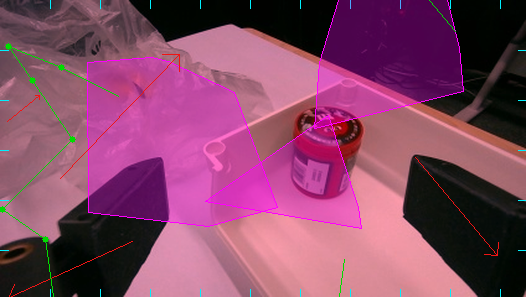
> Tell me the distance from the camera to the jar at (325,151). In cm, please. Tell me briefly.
Around 24.2 cm.
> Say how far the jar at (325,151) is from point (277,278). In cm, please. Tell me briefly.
Roughly 11.7 cm in a straight line.
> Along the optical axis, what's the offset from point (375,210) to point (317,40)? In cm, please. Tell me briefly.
By about 133.0 cm.
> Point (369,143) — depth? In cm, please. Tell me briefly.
Depth: 32.3 cm.
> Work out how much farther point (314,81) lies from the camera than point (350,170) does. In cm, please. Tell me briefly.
That's about 19.8 cm.
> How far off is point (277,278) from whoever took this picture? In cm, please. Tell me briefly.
I'd say 22.7 cm.
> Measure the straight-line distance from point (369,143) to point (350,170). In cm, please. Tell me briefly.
It comes to 7.2 cm.
